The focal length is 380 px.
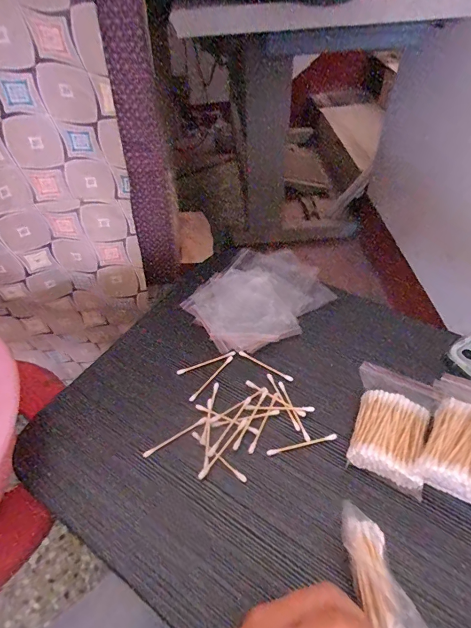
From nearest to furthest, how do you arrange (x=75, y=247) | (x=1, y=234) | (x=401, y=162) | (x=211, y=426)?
1. (x=211, y=426)
2. (x=1, y=234)
3. (x=75, y=247)
4. (x=401, y=162)

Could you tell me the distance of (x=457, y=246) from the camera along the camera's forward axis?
0.836m

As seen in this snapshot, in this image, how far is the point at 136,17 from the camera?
39.0 centimetres

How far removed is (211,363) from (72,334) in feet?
1.377

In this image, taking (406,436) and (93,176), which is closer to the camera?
(406,436)

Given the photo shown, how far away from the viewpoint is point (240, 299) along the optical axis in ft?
1.536

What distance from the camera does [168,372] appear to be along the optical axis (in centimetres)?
42.3

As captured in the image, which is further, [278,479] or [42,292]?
[42,292]

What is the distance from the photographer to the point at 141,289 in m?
0.628

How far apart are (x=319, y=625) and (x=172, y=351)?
28.6 centimetres

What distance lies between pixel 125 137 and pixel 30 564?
803mm

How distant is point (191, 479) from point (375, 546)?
0.527 feet

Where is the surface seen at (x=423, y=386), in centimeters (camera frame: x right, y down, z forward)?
(18.8, 7.3, 37.6)

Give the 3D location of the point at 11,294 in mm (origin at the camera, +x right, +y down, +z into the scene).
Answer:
(-357, -32, 598)

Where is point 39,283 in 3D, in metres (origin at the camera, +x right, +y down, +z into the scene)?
(-0.305, -0.047, 0.583)

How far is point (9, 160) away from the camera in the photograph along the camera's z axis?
45.9 centimetres

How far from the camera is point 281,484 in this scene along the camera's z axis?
345mm

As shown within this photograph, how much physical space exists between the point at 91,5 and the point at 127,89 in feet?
0.268

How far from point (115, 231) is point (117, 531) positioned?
15.42 inches

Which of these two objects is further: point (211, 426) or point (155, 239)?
point (155, 239)

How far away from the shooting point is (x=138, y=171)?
1.650 ft

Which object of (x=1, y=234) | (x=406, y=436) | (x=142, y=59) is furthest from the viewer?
(x=1, y=234)

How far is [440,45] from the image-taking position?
754 mm
